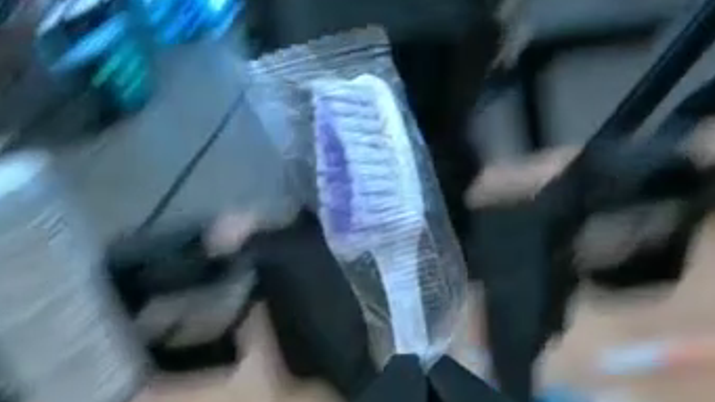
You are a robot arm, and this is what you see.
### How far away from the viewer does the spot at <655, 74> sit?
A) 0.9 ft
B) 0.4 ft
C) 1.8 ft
C

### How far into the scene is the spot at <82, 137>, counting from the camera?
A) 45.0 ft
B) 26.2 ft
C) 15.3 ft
C

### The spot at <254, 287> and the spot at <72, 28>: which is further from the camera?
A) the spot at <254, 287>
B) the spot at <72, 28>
B

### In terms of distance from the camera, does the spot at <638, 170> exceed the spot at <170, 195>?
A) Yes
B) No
B

